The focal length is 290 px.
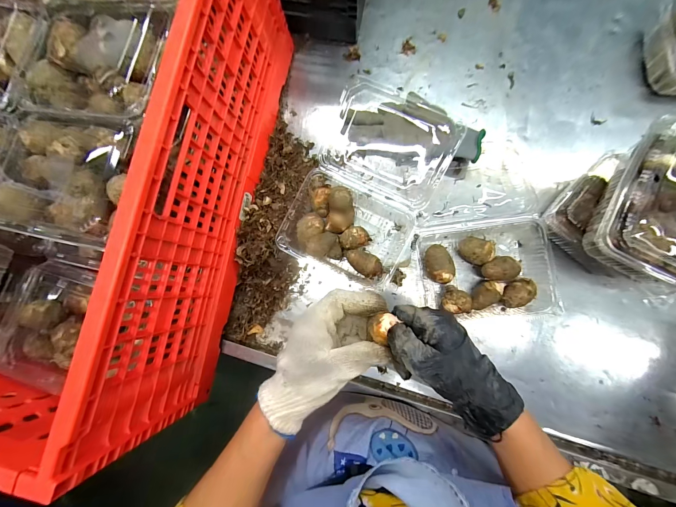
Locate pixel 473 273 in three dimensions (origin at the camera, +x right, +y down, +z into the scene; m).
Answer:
(0.206, 0.031, 0.442)

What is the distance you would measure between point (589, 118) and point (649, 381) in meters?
0.39

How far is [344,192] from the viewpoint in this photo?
41.2 cm

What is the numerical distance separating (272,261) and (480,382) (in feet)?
1.05

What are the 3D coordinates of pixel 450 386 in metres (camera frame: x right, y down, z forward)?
(0.089, 0.105, 0.231)

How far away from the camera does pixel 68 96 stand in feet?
0.98

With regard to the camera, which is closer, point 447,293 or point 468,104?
point 447,293

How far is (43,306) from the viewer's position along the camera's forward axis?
333 millimetres

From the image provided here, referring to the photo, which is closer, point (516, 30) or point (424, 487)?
point (424, 487)

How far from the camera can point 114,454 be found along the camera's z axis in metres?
0.28

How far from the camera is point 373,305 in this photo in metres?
0.26

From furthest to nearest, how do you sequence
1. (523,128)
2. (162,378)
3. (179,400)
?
(523,128) → (179,400) → (162,378)

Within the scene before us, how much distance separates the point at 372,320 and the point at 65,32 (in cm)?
43.2

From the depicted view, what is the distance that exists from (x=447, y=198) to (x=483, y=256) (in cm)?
10.7

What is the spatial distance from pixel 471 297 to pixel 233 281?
13.76 inches

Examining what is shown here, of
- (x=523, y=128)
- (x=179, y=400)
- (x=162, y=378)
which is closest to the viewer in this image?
(x=162, y=378)

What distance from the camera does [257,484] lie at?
10.03 inches

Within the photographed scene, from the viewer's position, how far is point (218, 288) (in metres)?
0.42

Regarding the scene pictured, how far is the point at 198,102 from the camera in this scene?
1.013 ft

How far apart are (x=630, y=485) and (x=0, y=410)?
72.3 cm

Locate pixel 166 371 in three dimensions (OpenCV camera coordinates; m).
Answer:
(-0.204, 0.140, 0.346)

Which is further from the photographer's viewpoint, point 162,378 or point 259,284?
point 259,284

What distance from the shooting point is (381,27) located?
1.604 feet
